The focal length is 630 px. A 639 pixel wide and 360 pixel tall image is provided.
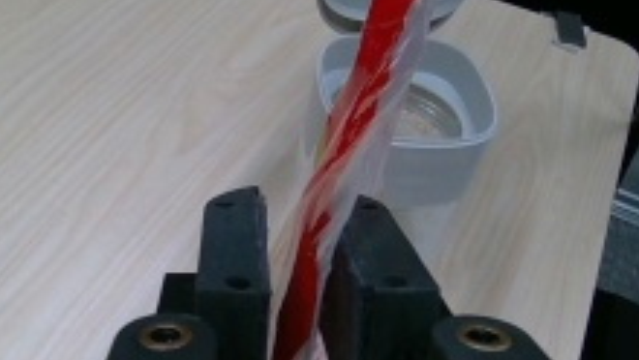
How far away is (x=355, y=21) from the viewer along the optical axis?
0.30m

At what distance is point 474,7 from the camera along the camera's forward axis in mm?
551

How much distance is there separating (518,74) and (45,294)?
1.196 ft

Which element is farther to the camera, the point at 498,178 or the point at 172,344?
the point at 498,178

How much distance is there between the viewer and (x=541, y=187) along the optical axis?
0.41m

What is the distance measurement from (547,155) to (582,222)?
0.06m

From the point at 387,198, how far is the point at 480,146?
0.04 metres

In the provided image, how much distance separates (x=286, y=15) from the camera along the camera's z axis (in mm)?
502

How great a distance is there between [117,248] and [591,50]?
39.9 centimetres

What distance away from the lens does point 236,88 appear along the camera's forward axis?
16.91 inches

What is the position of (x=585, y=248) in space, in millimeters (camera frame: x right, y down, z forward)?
(150, 40, 374)

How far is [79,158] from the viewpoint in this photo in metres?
0.36

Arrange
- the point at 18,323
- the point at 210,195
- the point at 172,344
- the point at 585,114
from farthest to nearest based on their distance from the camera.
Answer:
the point at 585,114, the point at 210,195, the point at 18,323, the point at 172,344

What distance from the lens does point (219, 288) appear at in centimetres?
8.0

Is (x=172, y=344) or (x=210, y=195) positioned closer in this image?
(x=172, y=344)

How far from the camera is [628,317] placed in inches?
17.89

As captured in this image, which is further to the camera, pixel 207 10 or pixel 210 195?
pixel 207 10

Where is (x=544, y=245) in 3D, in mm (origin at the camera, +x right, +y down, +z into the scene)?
(126, 38, 370)

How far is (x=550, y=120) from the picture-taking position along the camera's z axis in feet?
1.49

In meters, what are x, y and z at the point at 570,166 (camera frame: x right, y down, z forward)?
(0.158, -0.007, 0.424)

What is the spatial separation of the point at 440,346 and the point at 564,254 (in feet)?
1.04

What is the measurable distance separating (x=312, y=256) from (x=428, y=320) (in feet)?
0.07

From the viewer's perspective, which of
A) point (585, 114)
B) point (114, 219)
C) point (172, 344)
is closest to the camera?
point (172, 344)
